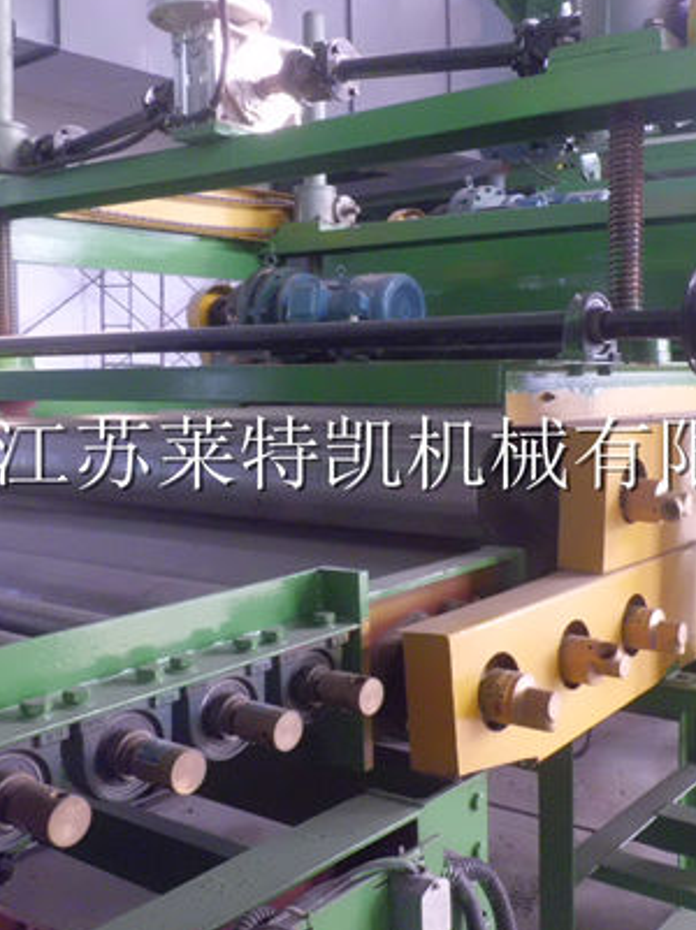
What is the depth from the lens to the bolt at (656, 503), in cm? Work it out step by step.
Edge pixels: (619, 500), (692, 500)
Real size parallel to the image plane ≈ 13.0 cm
Size in pixels = 692 − 619 = 73 px
Focal length ≈ 1050 px
Distance = focal length × real size / size in pixels = 1050 × 13.0 / 73 = 187.0 cm
